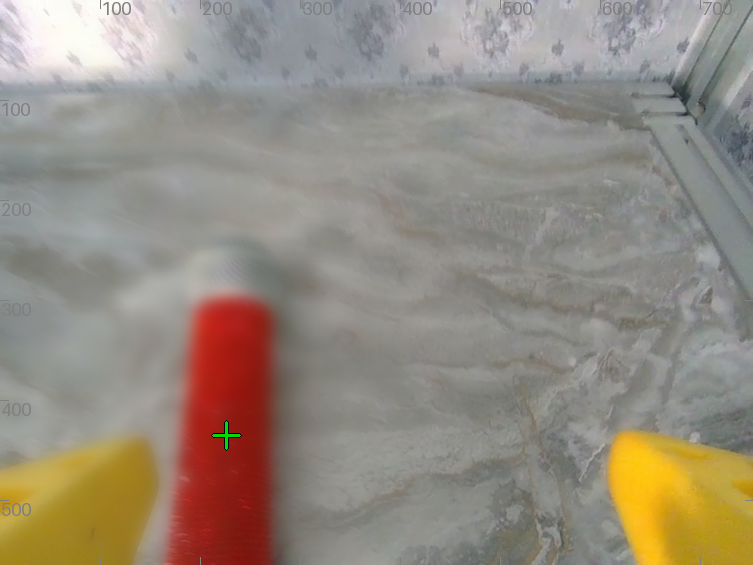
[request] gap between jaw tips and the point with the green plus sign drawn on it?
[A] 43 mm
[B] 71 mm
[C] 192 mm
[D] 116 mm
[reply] D
